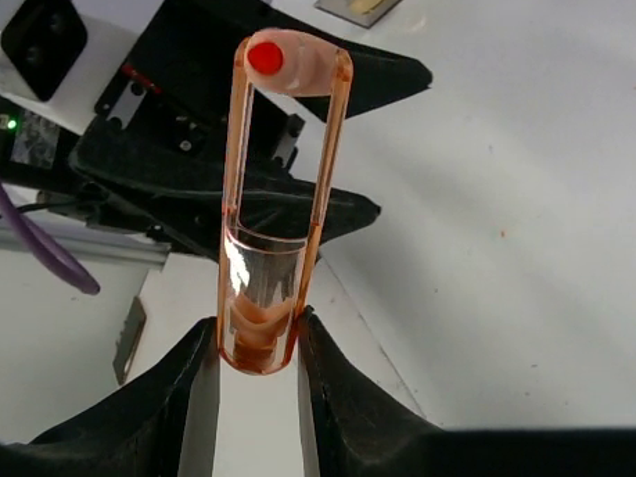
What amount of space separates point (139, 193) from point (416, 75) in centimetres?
12.7

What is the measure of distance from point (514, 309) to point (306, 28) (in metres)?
0.232

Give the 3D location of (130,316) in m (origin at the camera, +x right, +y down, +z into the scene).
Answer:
(-0.355, 0.148, 1.012)

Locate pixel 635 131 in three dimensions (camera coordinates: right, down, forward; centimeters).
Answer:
(18.1, -6.1, 32.6)

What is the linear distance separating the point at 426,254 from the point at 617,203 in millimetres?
149

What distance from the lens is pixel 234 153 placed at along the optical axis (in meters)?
0.130

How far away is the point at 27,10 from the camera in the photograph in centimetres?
20.5

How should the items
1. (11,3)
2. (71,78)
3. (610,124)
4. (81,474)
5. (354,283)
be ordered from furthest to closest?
(354,283) > (610,124) > (71,78) > (11,3) > (81,474)

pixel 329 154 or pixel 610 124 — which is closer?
pixel 329 154

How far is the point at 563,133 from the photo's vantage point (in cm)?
36.2

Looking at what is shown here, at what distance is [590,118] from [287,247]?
286mm

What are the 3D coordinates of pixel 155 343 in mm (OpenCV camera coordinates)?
(-279, 180, 919)

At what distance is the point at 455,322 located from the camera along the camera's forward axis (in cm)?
40.9

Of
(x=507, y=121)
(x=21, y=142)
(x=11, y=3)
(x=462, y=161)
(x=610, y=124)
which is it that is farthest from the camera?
(x=462, y=161)

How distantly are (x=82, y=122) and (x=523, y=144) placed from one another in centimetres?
28.6

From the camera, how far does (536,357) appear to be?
1.157 feet

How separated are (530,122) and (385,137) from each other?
147 mm

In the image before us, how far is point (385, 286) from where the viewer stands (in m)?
0.476

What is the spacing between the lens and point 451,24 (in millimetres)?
459

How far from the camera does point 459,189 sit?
0.426 metres

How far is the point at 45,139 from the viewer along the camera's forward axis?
0.277 meters

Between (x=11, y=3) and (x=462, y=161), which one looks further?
(x=462, y=161)

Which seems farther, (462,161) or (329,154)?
(462,161)
